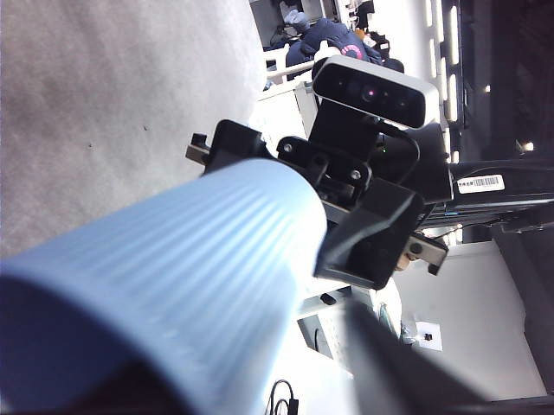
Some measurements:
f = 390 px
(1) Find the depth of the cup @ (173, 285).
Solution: Around 7.7 centimetres
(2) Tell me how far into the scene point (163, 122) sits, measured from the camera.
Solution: Around 40.1 centimetres
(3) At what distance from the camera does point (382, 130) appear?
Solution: Around 22.6 centimetres
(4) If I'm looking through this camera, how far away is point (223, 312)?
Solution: Around 8.1 centimetres
